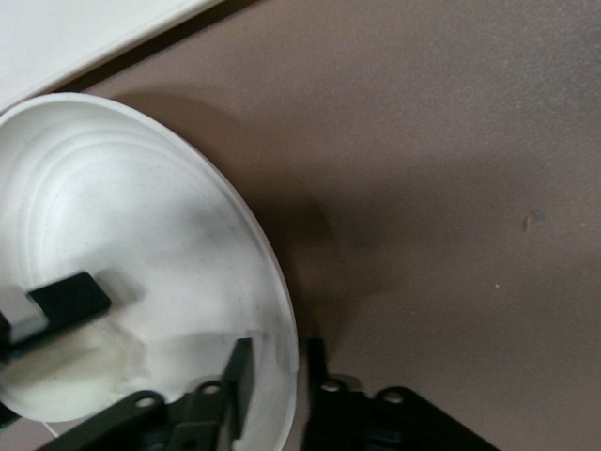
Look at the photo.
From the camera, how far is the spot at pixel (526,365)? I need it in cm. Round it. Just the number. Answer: 12
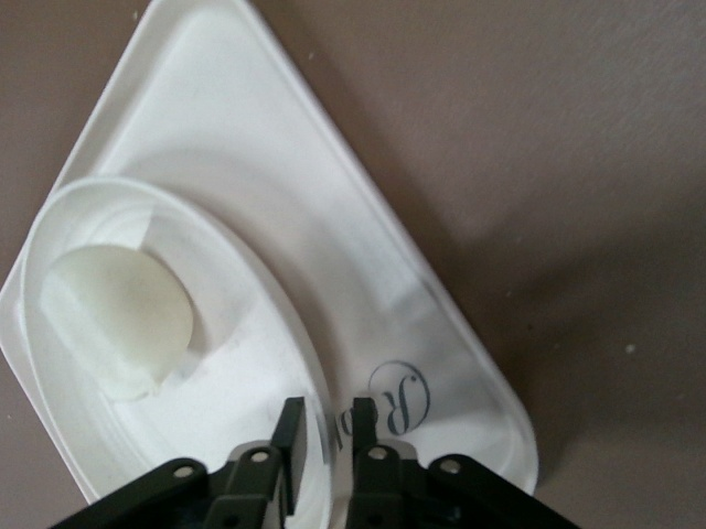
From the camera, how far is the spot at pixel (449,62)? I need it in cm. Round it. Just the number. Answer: 12
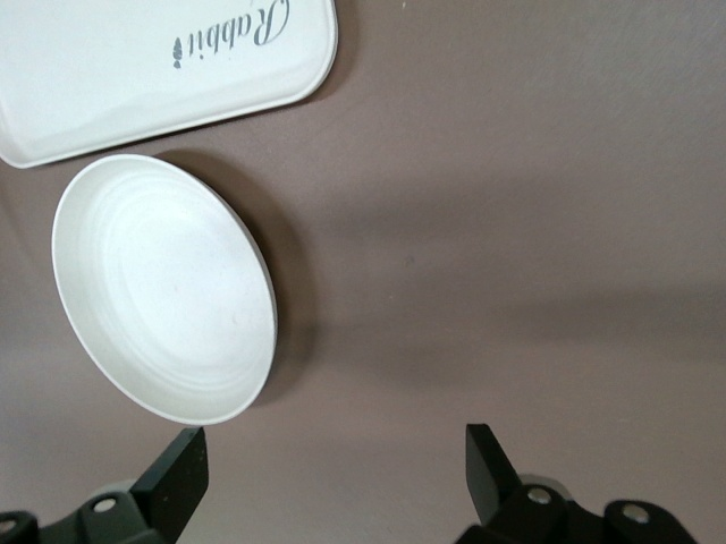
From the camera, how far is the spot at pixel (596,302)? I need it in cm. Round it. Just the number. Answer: 22
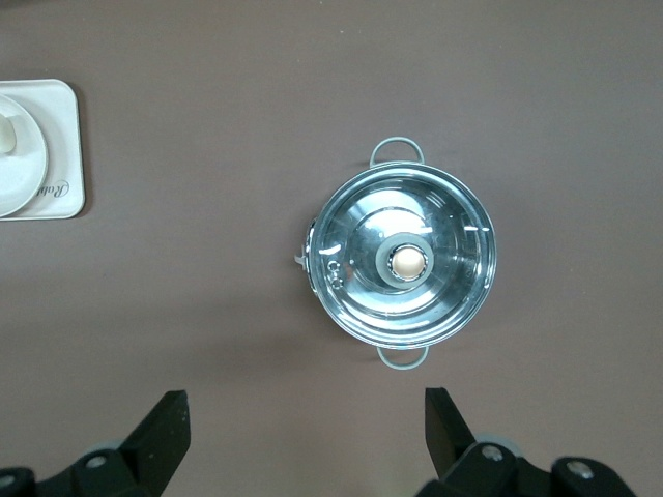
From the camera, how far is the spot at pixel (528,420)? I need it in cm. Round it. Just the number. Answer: 66
